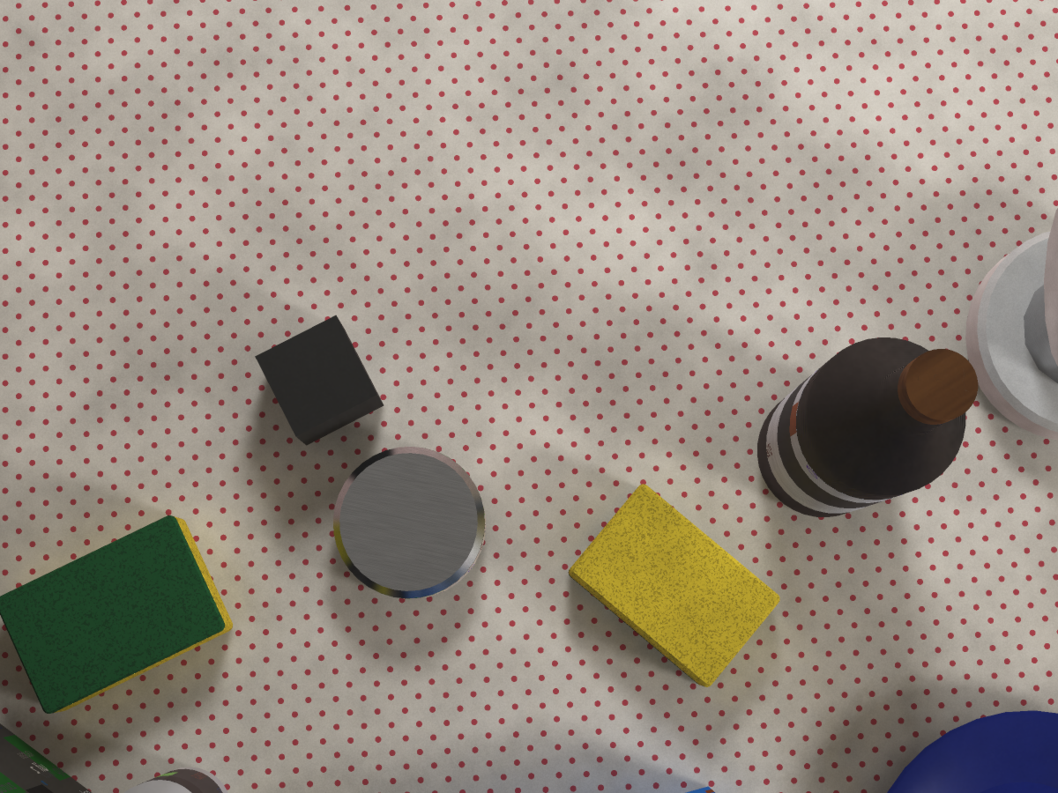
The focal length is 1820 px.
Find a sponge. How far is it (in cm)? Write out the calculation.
Position in the image: (114, 614)
Opposite edges: (20, 659), (207, 569)
Size in the image = √((207 - 20)² + (659 - 569)²) = 208 px
Real size ≈ 11.2 cm
Distance from the camera = focal length · real size / size in the image = 1820 · 11.2 / 208 = 98.0 cm
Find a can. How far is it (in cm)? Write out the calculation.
Position in the image: (409, 522)
Opposite edges: (333, 522), (485, 522)
Size in the image = 485 - 333 = 152 px
Real size ≈ 8.4 cm
Distance from the camera = focal length · real size / size in the image = 1820 · 8.4 / 152 = 100.6 cm
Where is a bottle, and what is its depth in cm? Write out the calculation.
Position in the image: (867, 426)
Opposite edges: (843, 349), (893, 497)
Size in the image = √((893 - 843)² + (497 - 349)²) = 156 px
Real size ≈ 7.4 cm
Distance from the camera = focal length · real size / size in the image = 1820 · 7.4 / 156 = 86.3 cm
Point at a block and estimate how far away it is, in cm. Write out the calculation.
Position in the image: (319, 381)
Opposite edges: (296, 336), (342, 426)
Size in the image = √((342 - 296)² + (426 - 336)²) = 101 px
Real size ≈ 5.9 cm
Distance from the camera = focal length · real size / size in the image = 1820 · 5.9 / 101 = 106.3 cm
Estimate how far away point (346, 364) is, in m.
1.008
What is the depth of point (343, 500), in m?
1.014
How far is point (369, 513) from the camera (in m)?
1.013
